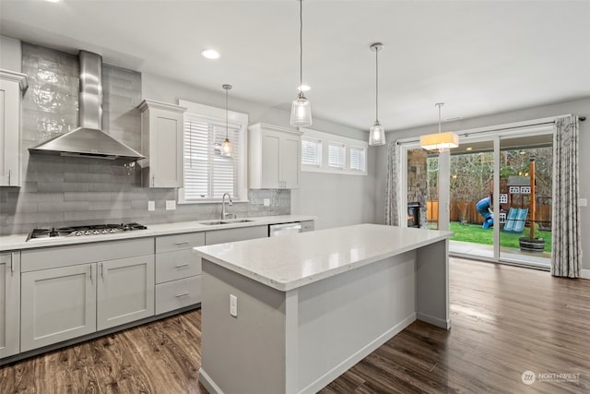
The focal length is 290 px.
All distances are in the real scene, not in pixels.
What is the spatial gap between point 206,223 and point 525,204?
5.24 m

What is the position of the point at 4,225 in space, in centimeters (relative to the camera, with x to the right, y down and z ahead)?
(-258, 25, 257)

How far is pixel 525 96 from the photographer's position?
420 cm

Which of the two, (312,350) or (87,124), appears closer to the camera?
(312,350)

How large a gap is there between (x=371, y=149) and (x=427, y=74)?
3.42 m

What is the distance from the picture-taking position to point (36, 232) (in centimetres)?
251

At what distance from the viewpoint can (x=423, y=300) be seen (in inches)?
113

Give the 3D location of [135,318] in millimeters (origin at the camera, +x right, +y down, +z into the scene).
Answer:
(-1501, 1149, 2740)

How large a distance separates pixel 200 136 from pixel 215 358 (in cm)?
288

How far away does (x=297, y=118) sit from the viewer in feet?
6.98

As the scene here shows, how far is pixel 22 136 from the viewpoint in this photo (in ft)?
8.71

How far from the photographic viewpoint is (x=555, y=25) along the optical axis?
96.3 inches

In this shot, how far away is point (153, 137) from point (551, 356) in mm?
4123

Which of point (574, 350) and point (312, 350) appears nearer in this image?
point (312, 350)

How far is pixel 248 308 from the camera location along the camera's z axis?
158 cm

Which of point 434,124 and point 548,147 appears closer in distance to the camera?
point 548,147

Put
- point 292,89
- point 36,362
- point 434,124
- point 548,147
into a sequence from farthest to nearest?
point 434,124, point 548,147, point 292,89, point 36,362

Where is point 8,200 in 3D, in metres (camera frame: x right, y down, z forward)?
(-2.56, 0.03, 2.60)

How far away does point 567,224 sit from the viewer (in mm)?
4348

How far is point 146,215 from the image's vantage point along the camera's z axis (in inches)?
133

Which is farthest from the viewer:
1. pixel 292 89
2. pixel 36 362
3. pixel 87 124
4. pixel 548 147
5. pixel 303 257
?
pixel 548 147

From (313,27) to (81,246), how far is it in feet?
8.86

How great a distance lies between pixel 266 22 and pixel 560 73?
3.48 m
